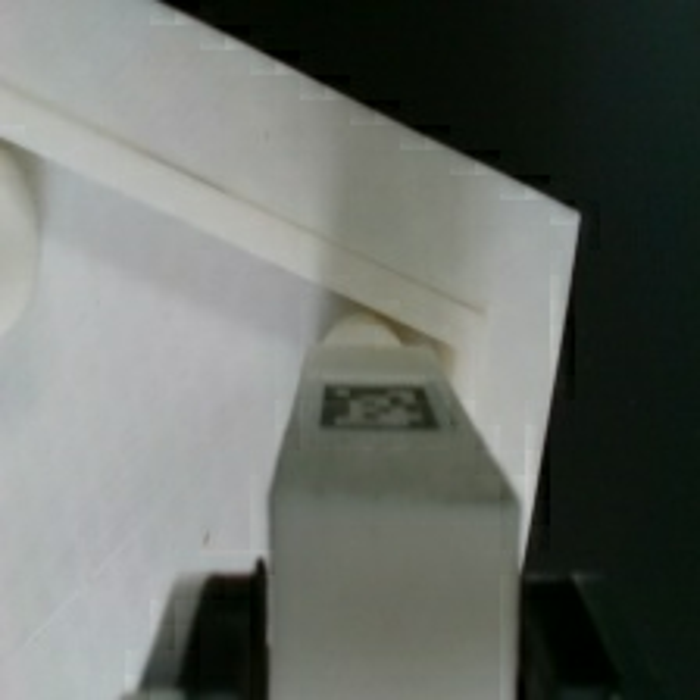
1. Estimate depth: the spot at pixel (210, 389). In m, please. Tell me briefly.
Looking through the camera, the spot at pixel (210, 389) is about 0.151 meters away.
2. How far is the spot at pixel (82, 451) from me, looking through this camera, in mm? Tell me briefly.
Seen from the camera, the spot at pixel (82, 451) lies at a depth of 150 millimeters.
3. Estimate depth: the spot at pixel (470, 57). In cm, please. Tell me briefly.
The depth of the spot at pixel (470, 57) is 15.0 centimeters.
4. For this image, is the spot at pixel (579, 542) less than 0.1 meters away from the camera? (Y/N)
N
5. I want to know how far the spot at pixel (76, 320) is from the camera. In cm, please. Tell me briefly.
The depth of the spot at pixel (76, 320) is 14.7 centimeters.
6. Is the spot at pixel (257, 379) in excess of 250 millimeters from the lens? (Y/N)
N
